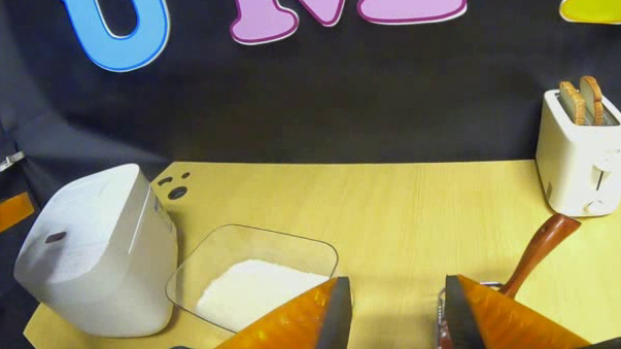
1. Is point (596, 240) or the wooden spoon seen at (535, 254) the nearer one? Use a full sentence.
In the comparison between point (596, 240) and the wooden spoon seen at (535, 254), the closer to the camera is the wooden spoon seen at (535, 254).
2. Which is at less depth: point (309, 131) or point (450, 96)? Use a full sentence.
Looking at point (309, 131) and point (450, 96), the camera sits closer to point (450, 96).
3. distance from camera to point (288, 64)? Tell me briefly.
Point (288, 64) appears at a camera distance of 20.5 in.
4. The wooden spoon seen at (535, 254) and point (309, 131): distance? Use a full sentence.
A string stretched from the wooden spoon seen at (535, 254) to point (309, 131) would measure 19.4 in.
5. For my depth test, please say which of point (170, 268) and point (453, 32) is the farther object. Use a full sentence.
Comparing point (170, 268) with point (453, 32), the object at greater depth is point (170, 268).
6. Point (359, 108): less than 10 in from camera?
No.
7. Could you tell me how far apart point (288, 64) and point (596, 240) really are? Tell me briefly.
The 3D distance between point (288, 64) and point (596, 240) comes to 23.3 in.
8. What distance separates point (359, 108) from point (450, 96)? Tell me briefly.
Point (359, 108) and point (450, 96) are 6.4 in apart.
